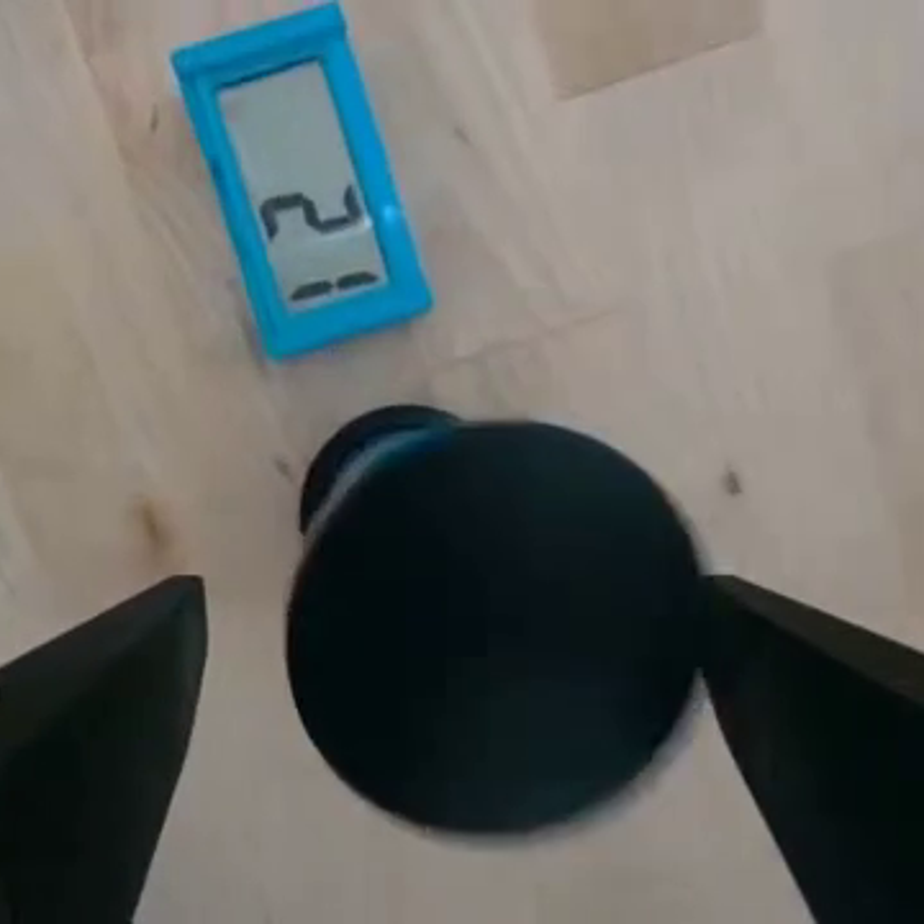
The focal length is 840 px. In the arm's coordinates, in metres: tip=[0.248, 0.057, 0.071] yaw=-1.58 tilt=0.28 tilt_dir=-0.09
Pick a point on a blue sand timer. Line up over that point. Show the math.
Blue sand timer: pixel (491, 619)
Where the gripper would land: (449, 609)
Error right in the image ~ 0.002 m
Error up in the image ~ 0.004 m
Image right, in the arm's axes = (cos(yaw), sin(yaw)) = (cos(-1.58), sin(-1.58)) = (-0.009, -1.000)
Image up, in the arm's axes = (-sin(yaw), cos(yaw)) = (1.000, -0.009)
Move = error right * image right + error up * image up = 0.002 * (-0.009, -1.000) + 0.004 * (1.000, -0.009) = (0.004, -0.002) m
Target = tip + move = (0.248, 0.057) + (0.004, -0.002) = (0.252, 0.055) m
Length of the move = sqrt(0.004**2 + (-0.002)**2) = 0.004 m
Lined up before moving (within 0.02 m)? 0.004 < 0.02, so yes
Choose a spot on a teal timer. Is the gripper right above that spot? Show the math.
Teal timer: pixel (304, 175)
Where the gripper would land: (449, 609)
Error right in the image ~ -0.023 m
Error up in the image ~ 0.073 m
Image right, in the arm's axes = (cos(yaw), sin(yaw)) = (cos(-1.58), sin(-1.58)) = (-0.009, -1.000)
Image up, in the arm's axes = (-sin(yaw), cos(yaw)) = (1.000, -0.009)
Move = error right * image right + error up * image up = -0.023 * (-0.009, -1.000) + 0.073 * (1.000, -0.009) = (0.073, 0.022) m
Target = tip + move = (0.248, 0.057) + (0.073, 0.022) = (0.321, 0.079) m
Length of the move = sqrt(0.073**2 + 0.022**2) = 0.076 m
Lined up (within 0.02 m)? 0.076 >= 0.02, so no
